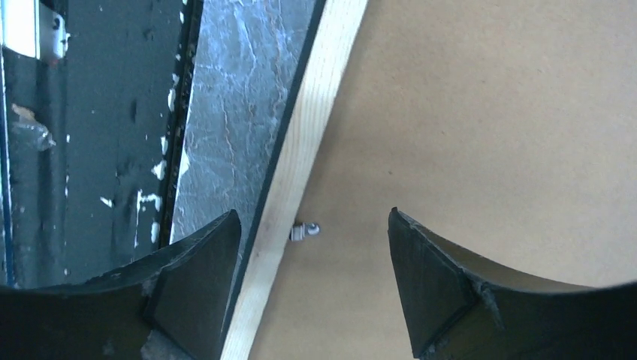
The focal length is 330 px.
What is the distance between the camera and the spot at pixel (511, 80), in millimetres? 157 mm
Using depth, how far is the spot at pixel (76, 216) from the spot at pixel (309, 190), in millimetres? 109 mm
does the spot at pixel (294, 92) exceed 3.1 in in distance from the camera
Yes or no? Yes
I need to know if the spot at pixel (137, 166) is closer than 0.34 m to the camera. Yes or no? Yes
